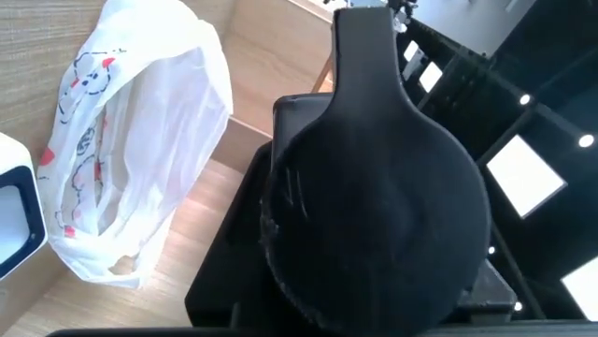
between the spot at (x=192, y=77) and the spot at (x=121, y=222) which is further from camera
Answer:
spot at (x=121, y=222)
Distance, the spot at (x=17, y=29) to the spot at (x=136, y=127) (centimetres)? Digits only.
Answer:
21.3
I'm wondering how far the spot at (x=192, y=77) is from the spot at (x=114, y=217). I need it in centimetres. Digits only.
Answer:
25.8
Where along the depth axis is the spot at (x=238, y=152), counting from the camera (centimetres)? Digits only.
Answer:
84.5
I'm trying to figure out how much farther back the spot at (x=306, y=60) is than the spot at (x=17, y=29). Any idea (centimetres)? Digits only.
Answer:
49.5
What distance separates the spot at (x=136, y=127) from the camera (centimetres)? Digits only.
Answer:
44.8
